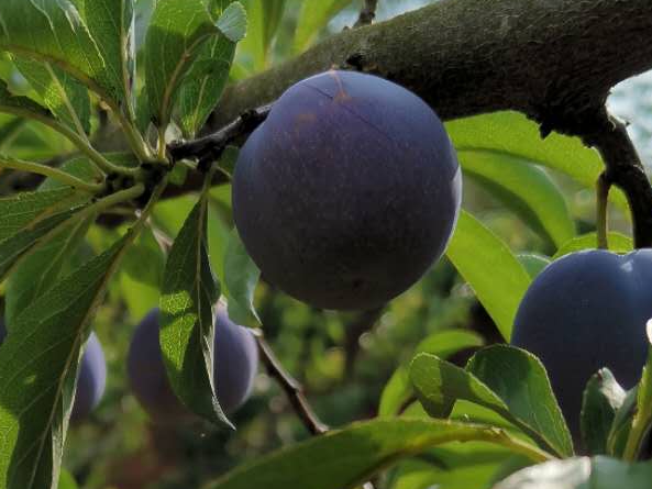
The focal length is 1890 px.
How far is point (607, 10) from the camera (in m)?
0.37
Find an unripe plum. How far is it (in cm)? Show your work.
Position in the image: (346, 191)
Endpoints: (306, 302), (388, 84)
Size in the image = √((388 − 306)² + (302 − 84)²) = 233 px
Actual size ≈ 4.7 cm
Distance from the camera = focal length × actual size ÷ size in the image = 1890 × 4.7 ÷ 233 = 38.1 cm
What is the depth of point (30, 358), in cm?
40.6
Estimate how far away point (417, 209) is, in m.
0.38
